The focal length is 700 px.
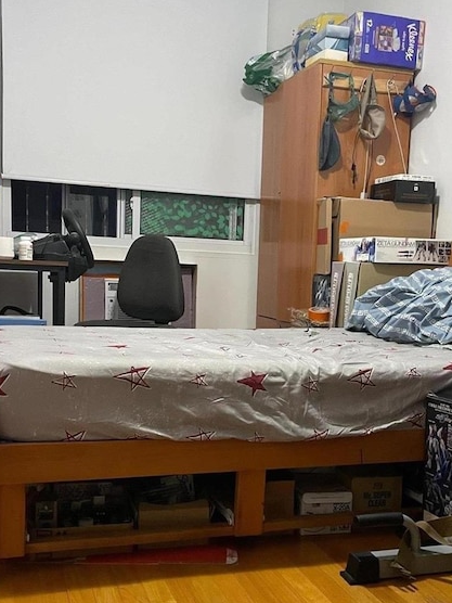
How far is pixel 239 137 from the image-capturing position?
4.71m

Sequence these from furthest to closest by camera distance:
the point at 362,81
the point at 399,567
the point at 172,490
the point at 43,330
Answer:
the point at 362,81 → the point at 43,330 → the point at 172,490 → the point at 399,567

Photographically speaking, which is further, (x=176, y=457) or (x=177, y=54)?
(x=177, y=54)

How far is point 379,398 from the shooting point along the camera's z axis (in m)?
2.01

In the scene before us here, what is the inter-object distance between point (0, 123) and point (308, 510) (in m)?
3.20

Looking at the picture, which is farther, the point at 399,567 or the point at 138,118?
the point at 138,118

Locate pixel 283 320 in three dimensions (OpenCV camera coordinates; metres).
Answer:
(0.35, 0.12, 4.26)

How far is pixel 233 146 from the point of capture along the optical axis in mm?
4694

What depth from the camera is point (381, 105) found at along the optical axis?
3930 millimetres

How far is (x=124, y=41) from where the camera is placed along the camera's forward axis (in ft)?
14.6

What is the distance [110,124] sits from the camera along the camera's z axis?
4.43 m

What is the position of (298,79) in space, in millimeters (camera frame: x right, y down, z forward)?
(420, -1265, 4133)

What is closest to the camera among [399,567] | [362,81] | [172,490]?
[399,567]

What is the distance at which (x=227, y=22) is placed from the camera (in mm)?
4636

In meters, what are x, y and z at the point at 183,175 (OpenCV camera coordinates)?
(-0.27, -0.80, 4.59)

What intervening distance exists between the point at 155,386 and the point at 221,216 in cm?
310

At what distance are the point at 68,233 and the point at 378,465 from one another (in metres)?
2.26

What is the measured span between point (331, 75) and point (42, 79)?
67.4 inches

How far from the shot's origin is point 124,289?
3851 mm

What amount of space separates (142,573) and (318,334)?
1.42 meters

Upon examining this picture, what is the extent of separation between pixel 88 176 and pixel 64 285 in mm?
841

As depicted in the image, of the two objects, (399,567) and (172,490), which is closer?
(399,567)

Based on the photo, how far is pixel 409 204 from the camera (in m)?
3.72
